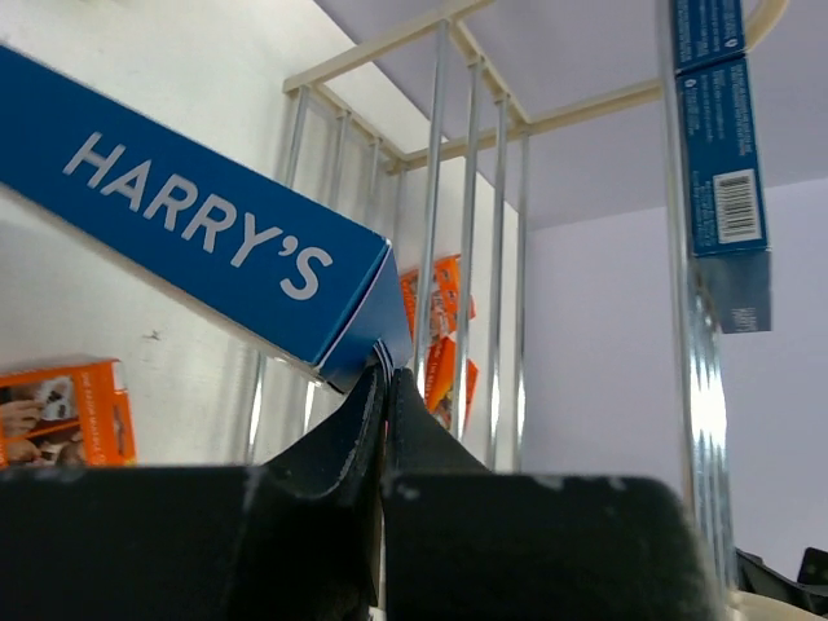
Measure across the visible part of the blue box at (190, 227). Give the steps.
Actual size ≈ 3.4 cm
Edge pixels: (161, 285), (227, 157)
Size in the image = √((227 − 161)² + (285 − 157)²) = 144 px
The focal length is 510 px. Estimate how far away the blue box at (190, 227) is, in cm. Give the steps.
Distance = focal length × actual size ÷ size in the image = 510 × 3.4 ÷ 144 = 12.0 cm
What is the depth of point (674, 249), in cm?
26.4
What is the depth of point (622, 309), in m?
0.945
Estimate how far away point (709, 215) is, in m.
0.258
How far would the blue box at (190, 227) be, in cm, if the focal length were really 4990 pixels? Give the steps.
Distance = focal length × actual size ÷ size in the image = 4990 × 3.4 ÷ 144 = 117.8 cm
